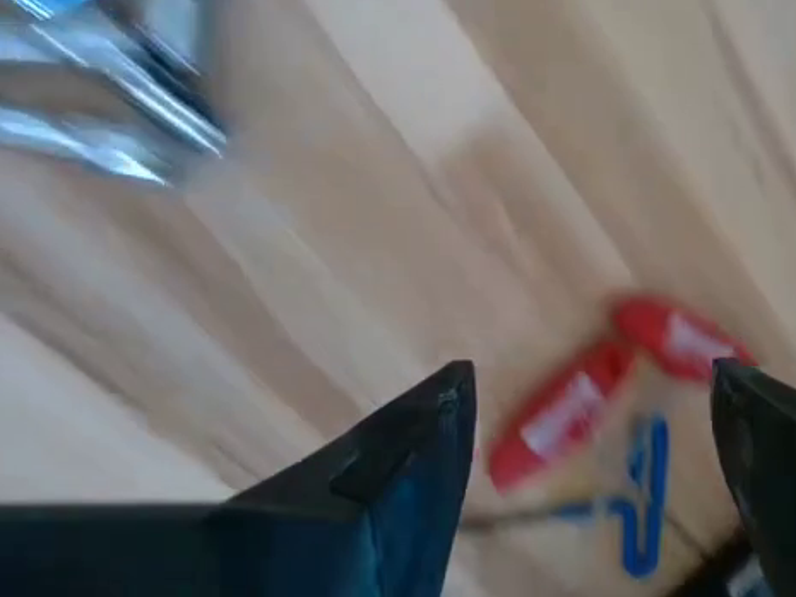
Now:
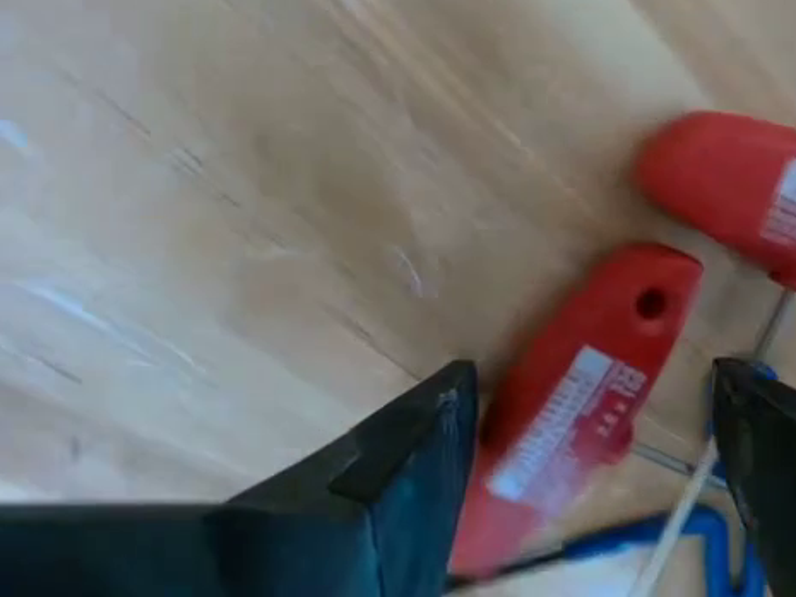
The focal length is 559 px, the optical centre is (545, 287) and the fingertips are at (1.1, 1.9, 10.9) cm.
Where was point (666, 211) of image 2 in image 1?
[624, 336]
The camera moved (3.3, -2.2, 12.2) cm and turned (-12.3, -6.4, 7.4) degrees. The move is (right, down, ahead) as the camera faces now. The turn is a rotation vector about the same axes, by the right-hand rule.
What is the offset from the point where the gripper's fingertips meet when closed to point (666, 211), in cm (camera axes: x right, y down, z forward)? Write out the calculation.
Match in image 1: (624, 336)
Lens distortion: small, but there's too little parallax to triangulate reliably
Depth ~ 10.5 cm
Right of the camera = (x - centre x) * depth / focal length = (666 - 545) * 10.5 / 559 = 2.3 cm
Down from the camera = (y - centre y) * depth / focal length = (211 - 287) * 10.5 / 559 = -1.4 cm
From the fingertips = (right, down, depth) - fingertips = (2.3, -1.4, 10.5) - (1.1, 1.9, 10.9) = (1.2, -3.3, -0.4) cm
Between the fingers? no
